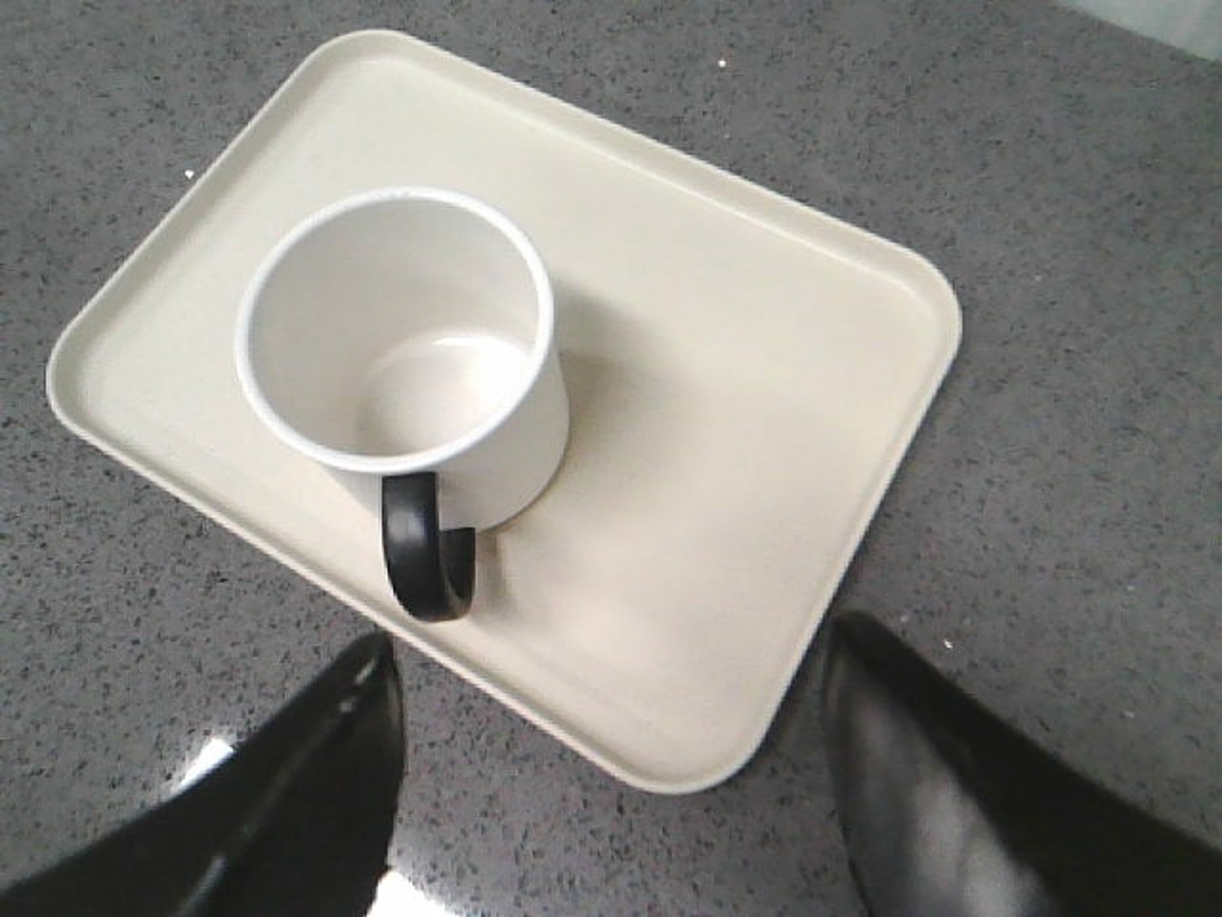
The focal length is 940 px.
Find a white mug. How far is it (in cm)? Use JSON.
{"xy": [396, 335], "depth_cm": 36.1}
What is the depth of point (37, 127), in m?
0.43
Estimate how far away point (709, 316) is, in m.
0.37
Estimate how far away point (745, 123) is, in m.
0.40
